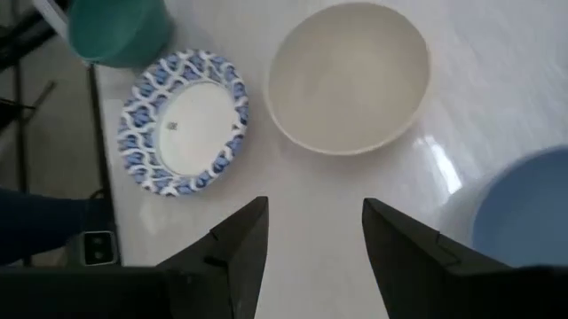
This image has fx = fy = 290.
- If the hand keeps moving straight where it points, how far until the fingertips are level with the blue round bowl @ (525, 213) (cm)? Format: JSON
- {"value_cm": 11.5}
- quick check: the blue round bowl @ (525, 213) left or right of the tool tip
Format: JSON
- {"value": "right"}
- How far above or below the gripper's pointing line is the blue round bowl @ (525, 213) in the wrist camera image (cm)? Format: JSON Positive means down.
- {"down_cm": 7.1}
